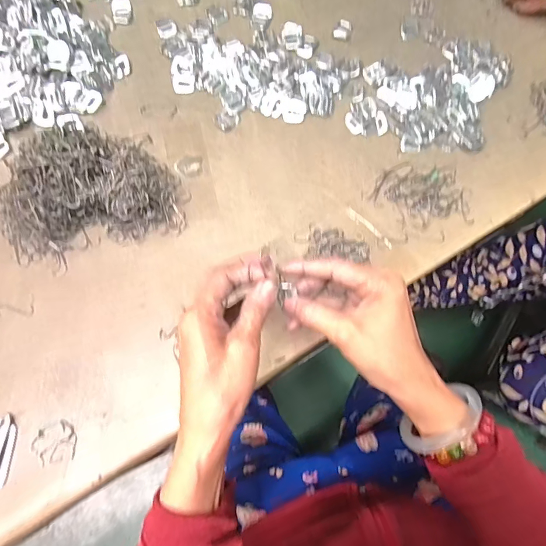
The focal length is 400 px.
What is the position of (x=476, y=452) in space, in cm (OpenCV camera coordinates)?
(13.9, 12.2, 27.2)

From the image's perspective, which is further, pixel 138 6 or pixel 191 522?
pixel 138 6

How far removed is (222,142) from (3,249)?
0.908 ft

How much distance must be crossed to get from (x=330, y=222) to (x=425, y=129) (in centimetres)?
17.5

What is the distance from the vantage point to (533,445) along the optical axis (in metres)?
1.111

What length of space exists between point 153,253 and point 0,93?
291 millimetres

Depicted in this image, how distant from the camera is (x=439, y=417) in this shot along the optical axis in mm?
280

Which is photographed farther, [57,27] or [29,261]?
[57,27]

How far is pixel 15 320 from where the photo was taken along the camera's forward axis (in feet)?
1.377

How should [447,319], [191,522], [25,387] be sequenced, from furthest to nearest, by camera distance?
[447,319]
[25,387]
[191,522]

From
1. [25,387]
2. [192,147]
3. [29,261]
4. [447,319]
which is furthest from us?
[447,319]

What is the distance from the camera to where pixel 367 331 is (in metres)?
0.275

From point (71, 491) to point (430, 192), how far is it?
486 mm

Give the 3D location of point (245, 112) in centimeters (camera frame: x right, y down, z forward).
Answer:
(-3.5, -20.3, 50.9)

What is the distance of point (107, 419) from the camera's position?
15.35 inches

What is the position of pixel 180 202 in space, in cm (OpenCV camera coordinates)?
(-10.7, -8.1, 46.6)

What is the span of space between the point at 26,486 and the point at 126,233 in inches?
10.36

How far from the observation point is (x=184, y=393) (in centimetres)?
26.0

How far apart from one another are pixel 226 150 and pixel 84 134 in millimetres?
156

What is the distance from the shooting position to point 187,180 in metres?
0.476

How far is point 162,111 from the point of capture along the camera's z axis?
0.508 metres

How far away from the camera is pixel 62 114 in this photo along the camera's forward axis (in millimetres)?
501

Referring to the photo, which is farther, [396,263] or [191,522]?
[396,263]
